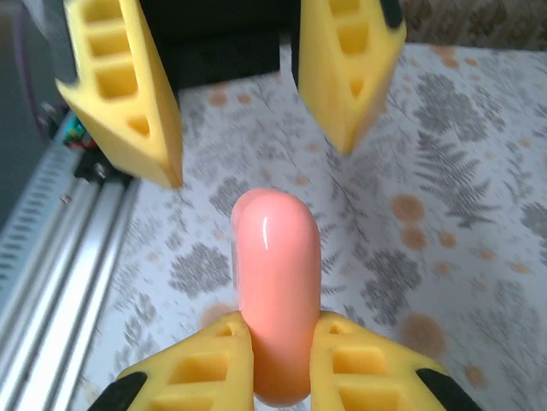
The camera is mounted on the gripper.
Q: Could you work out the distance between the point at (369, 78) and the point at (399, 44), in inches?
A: 0.6 inches
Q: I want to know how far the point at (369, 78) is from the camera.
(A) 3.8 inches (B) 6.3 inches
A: (A) 3.8 inches
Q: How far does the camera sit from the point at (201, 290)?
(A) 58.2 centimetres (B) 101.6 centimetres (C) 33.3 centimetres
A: (C) 33.3 centimetres
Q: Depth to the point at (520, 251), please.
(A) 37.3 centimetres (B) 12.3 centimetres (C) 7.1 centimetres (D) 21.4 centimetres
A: (A) 37.3 centimetres
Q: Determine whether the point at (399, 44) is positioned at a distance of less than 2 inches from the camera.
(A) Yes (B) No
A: (B) No
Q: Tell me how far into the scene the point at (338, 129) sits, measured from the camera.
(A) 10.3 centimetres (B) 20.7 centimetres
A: (A) 10.3 centimetres
